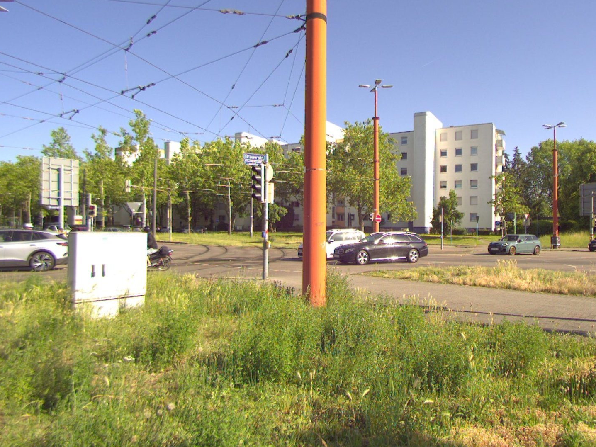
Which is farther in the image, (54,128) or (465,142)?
(465,142)

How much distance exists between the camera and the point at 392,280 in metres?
11.7

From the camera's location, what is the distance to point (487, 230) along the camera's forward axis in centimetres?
6216

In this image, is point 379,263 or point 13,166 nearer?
point 379,263

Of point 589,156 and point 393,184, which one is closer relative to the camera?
point 393,184

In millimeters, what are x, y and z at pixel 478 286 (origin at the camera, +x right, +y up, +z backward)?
(4703, -1579, -10223)

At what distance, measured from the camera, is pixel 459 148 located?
6927 cm

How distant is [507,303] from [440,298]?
4.46 feet

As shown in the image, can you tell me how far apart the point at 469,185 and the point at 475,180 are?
3.79 feet

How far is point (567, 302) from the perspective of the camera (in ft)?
25.9

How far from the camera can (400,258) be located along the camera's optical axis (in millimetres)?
19741

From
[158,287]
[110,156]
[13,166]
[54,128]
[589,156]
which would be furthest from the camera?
[589,156]

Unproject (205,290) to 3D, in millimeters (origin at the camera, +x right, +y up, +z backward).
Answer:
(-1794, -1274, -8242)

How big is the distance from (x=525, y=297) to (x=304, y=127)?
5.98 metres

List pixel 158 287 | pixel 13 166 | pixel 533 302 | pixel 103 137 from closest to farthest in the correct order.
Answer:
pixel 533 302
pixel 158 287
pixel 103 137
pixel 13 166

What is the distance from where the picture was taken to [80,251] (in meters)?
6.86

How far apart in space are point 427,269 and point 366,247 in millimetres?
5900

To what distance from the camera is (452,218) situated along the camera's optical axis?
2309 inches

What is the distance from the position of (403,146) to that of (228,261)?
62.0m

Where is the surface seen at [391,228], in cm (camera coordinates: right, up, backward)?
(1693, -84, -7207)

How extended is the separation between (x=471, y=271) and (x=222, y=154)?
158 feet

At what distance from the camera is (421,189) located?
68855 millimetres

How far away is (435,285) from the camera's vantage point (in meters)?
10.5
